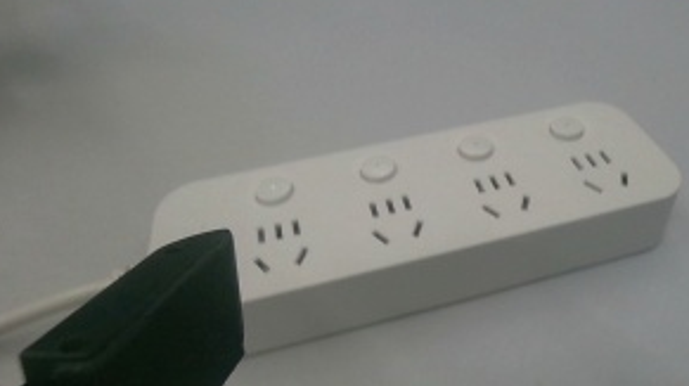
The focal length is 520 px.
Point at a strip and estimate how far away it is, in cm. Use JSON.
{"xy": [427, 221], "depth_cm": 19.1}
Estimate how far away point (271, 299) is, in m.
0.171
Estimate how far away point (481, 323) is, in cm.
19.7
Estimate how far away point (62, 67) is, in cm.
34.4
